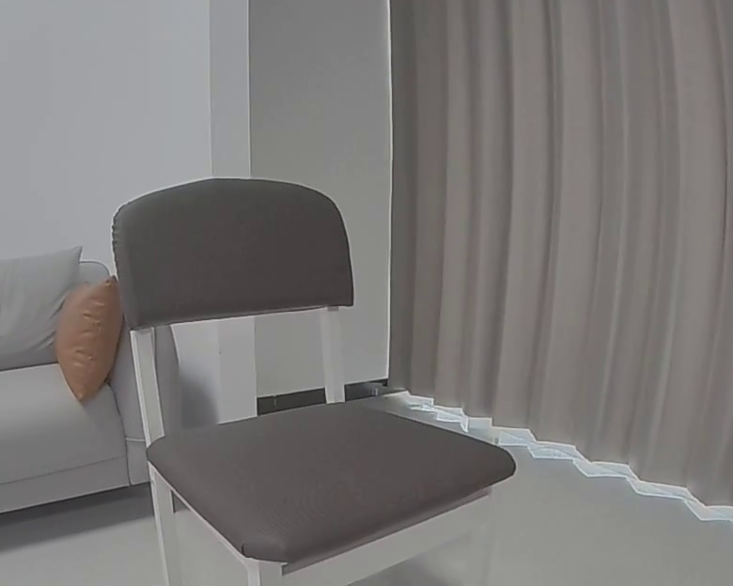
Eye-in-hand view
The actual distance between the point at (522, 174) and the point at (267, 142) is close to 1075 millimeters.
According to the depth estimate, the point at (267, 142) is 2209 millimeters from the camera.
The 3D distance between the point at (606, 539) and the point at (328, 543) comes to 1126 millimeters.
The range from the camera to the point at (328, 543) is 388 millimeters.
